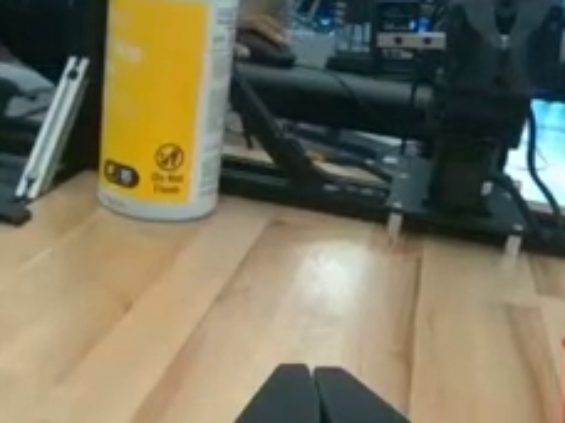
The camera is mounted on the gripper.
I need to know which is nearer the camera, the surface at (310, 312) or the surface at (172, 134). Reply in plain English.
Between the surface at (310, 312) and the surface at (172, 134), the one closer to the camera is the surface at (310, 312).
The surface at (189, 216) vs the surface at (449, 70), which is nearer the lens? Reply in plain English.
In this photo, of the surface at (189, 216) and the surface at (449, 70), the one closer to the camera is the surface at (449, 70).
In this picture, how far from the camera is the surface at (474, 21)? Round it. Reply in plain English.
The surface at (474, 21) is at a depth of 55 centimetres.
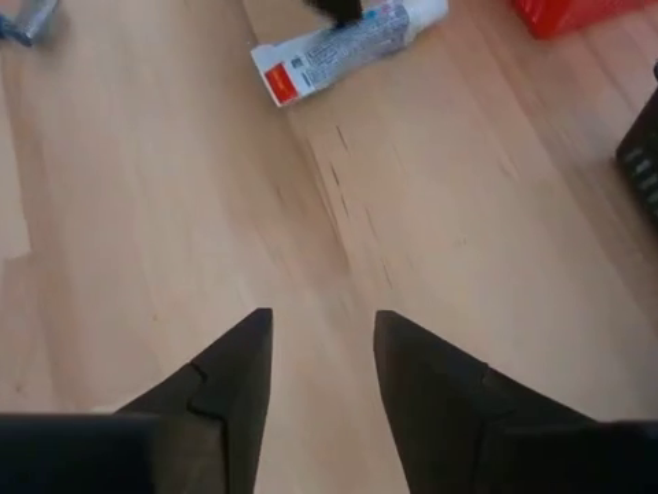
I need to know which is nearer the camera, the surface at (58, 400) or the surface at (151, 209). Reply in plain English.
Between the surface at (58, 400) and the surface at (151, 209), the one closer to the camera is the surface at (58, 400).
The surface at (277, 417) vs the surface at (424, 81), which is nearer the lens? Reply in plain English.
In this photo, of the surface at (277, 417) and the surface at (424, 81), the one closer to the camera is the surface at (277, 417).
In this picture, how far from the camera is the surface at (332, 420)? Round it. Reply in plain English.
The surface at (332, 420) is at a depth of 18 centimetres.
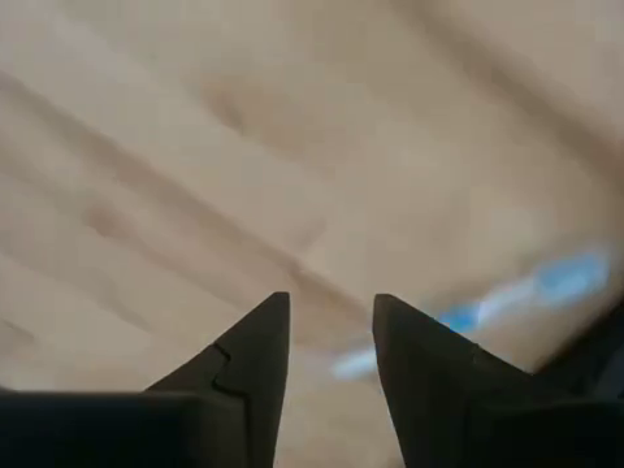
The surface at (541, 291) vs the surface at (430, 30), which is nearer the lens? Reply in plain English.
In this photo, of the surface at (541, 291) and the surface at (430, 30), the one closer to the camera is the surface at (430, 30).
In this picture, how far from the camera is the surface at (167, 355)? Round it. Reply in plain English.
The surface at (167, 355) is at a depth of 27 centimetres.
